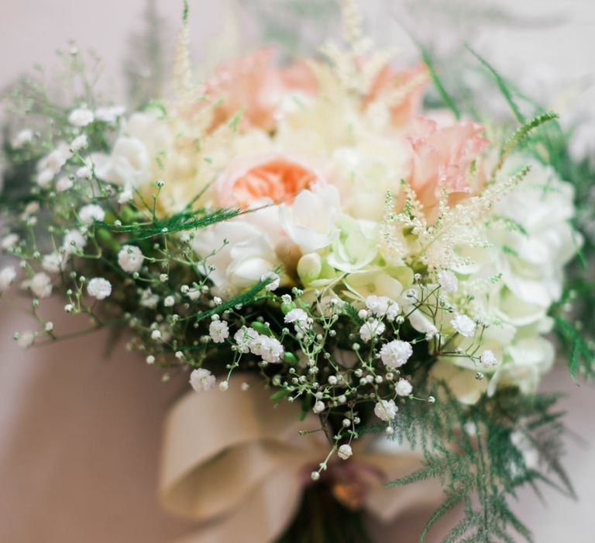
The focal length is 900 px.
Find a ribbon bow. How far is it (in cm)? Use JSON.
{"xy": [265, 466], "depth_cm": 51.2}
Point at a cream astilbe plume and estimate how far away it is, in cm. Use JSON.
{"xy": [450, 225], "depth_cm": 38.9}
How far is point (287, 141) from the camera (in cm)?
46.2
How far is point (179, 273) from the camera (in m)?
0.443
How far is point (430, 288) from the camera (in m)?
0.398
